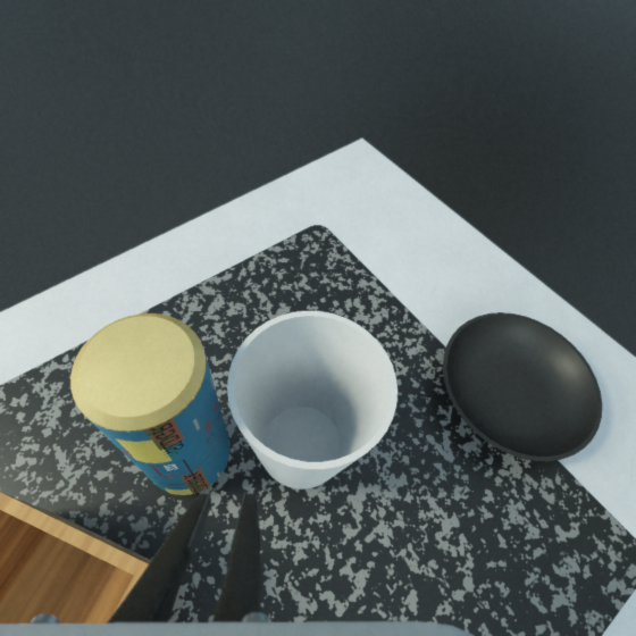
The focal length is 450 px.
- What's the z-distance of the can at (155, 400) from the camera? Answer in inches. Just the number.
= 6.9
- What's the distance from my viewpoint to the cup at (311, 395)? Answer in inches. Just the number.
= 11.9
- Please compare the bowl at (522, 386) and the surface at (219, 143) and say which is nearer to the camera.
= bowl at (522, 386)
- Estimate how far from the lens the surface at (244, 287) is. Answer in inches. Just the number.
= 14.5
